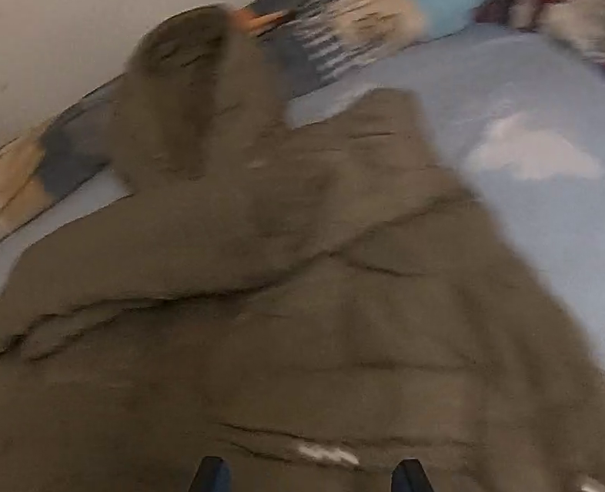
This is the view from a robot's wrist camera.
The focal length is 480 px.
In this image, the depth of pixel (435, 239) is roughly 12.3 inches.
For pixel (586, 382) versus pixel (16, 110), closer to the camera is pixel (586, 382).
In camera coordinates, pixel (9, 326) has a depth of 15.7 inches.
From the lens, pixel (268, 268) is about 12.8 inches away.
